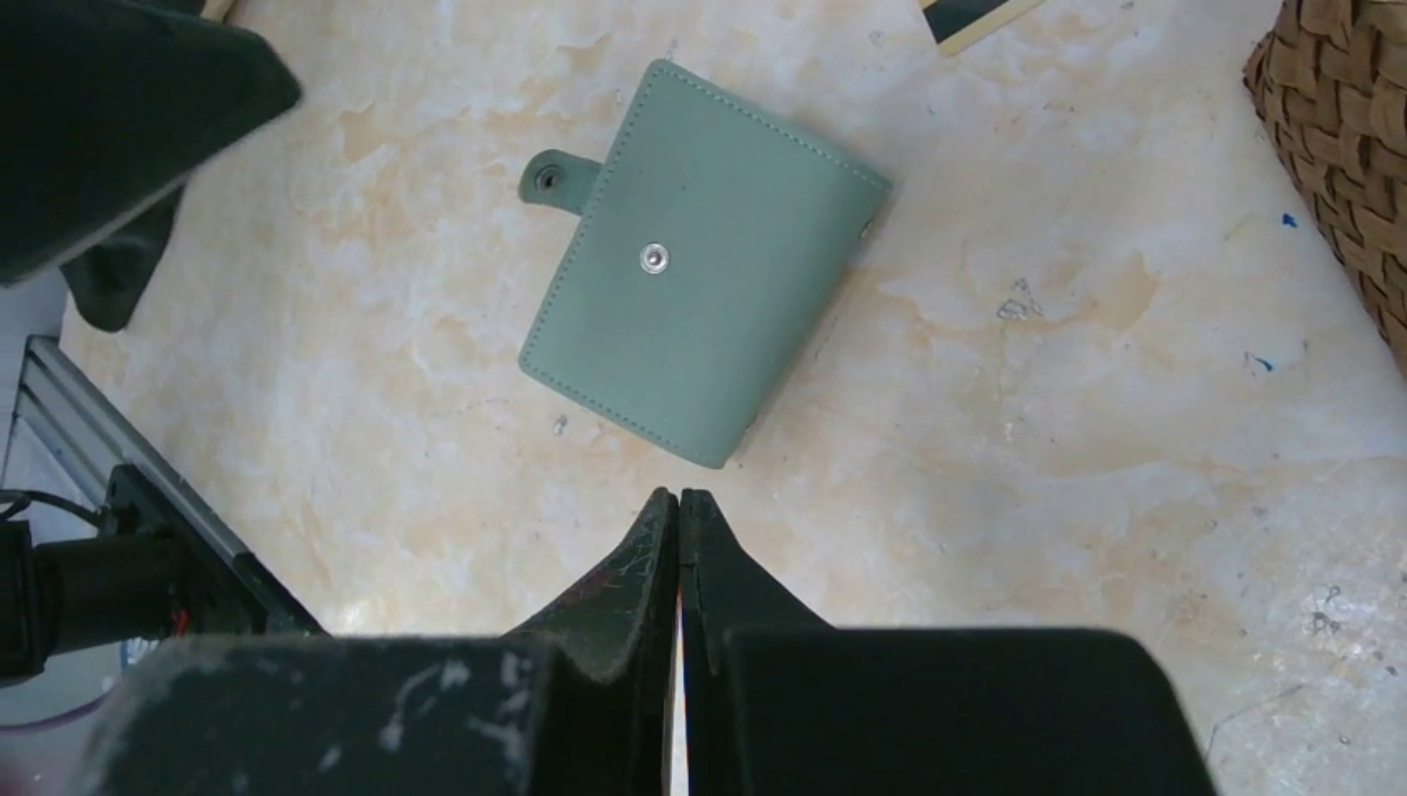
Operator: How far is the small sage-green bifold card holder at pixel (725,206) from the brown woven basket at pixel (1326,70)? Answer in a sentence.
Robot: I'd say 13.5 centimetres.
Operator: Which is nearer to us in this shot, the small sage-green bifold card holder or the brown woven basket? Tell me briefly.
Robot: The brown woven basket.
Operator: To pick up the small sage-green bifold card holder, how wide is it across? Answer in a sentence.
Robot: I'd put it at 11.0 centimetres.
